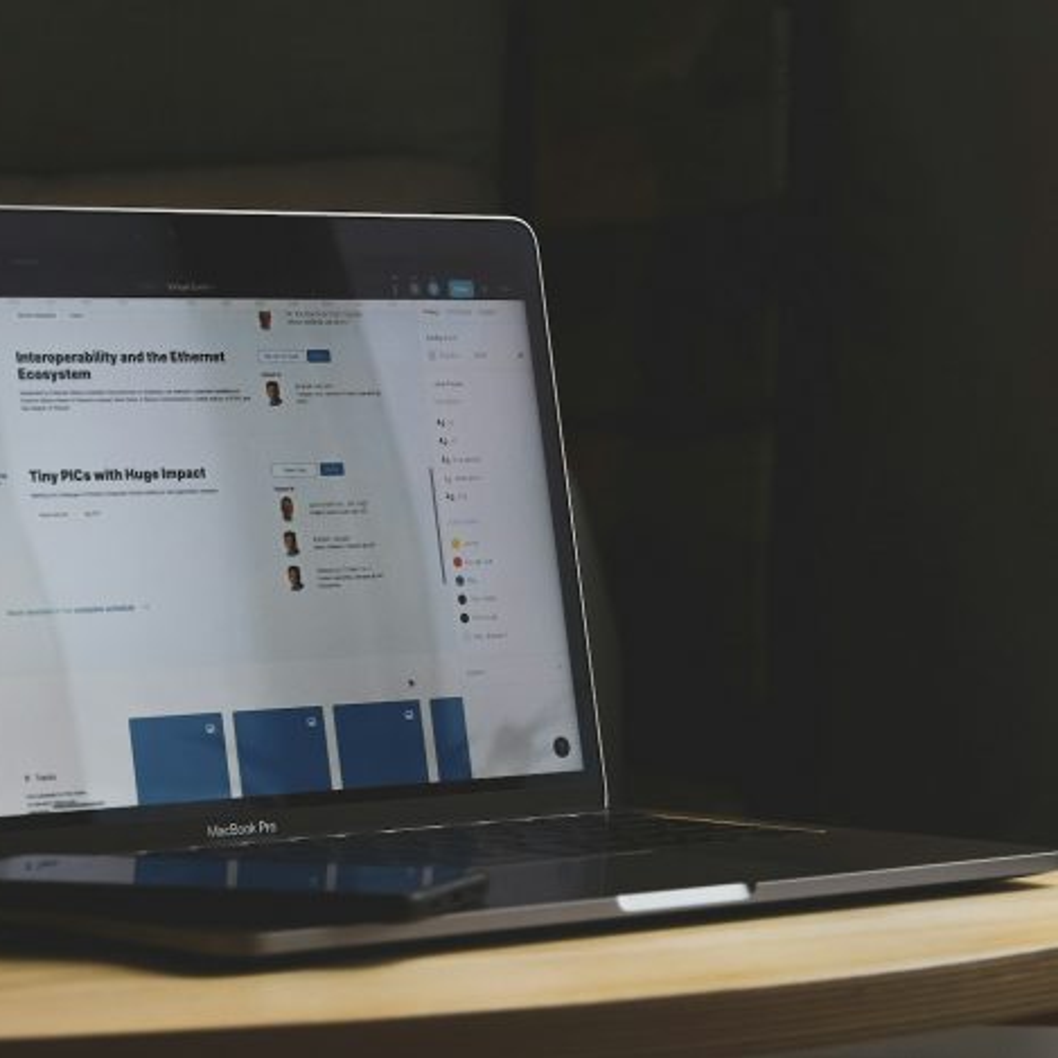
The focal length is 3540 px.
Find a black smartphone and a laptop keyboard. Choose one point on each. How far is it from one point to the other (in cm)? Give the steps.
Black smartphone: at (206, 889), depth ≈ 98.1 cm
Laptop keyboard: at (506, 840), depth ≈ 117.9 cm
Offset across the image ≈ 10.2 cm
Depth offset = 117.9 - 98.1 = 19.8 cm
Total distance = √(offset across the image² + depth offset²) = √(10.2² + 19.8²) = 22.3 cm
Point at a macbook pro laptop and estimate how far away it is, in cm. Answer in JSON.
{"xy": [219, 585], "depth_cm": 120.7}
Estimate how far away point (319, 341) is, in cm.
124.7
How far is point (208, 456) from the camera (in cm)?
121.4
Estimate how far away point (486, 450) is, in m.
1.268
